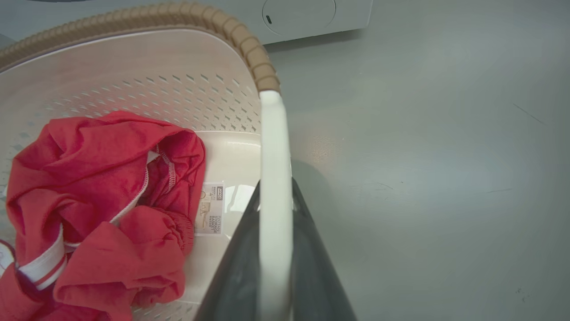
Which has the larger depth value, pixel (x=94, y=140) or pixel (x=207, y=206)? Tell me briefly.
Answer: pixel (x=207, y=206)
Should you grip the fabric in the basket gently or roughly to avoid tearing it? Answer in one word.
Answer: Gently
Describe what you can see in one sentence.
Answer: A light-coloured basket with a tan wrapped-looking rim holds crumpled red fabric with white trim, and it sits on a plain grey-green surface.
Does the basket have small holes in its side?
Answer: Yes, it does.
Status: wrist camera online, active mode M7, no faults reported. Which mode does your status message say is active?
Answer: Mode M7
